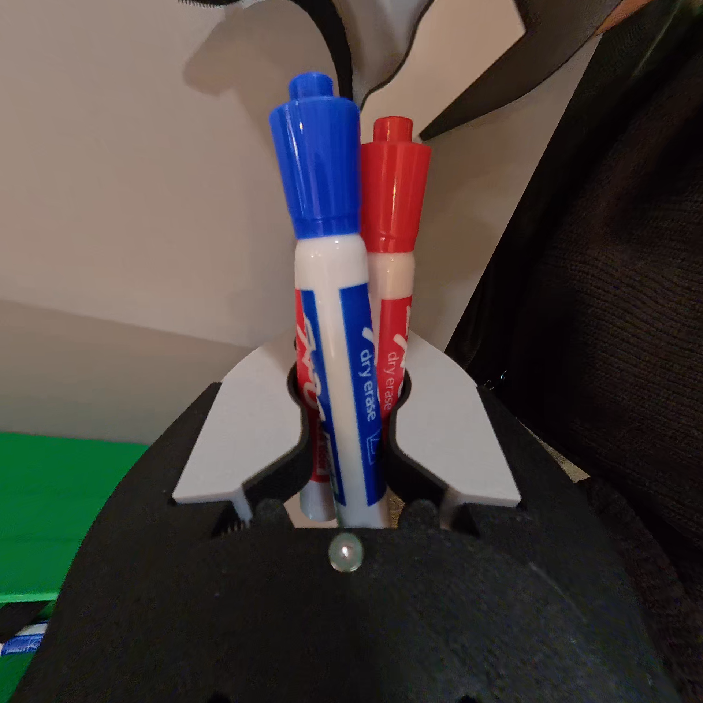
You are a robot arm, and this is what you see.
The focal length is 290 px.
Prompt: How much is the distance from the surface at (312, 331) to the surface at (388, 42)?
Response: 17.9cm

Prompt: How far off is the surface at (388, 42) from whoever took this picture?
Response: 15.3cm

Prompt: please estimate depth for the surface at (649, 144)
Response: 21.6cm

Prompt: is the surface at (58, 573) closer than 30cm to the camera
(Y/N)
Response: Y

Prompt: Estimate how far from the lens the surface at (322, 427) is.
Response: 8.7cm

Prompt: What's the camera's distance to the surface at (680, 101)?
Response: 21.2cm

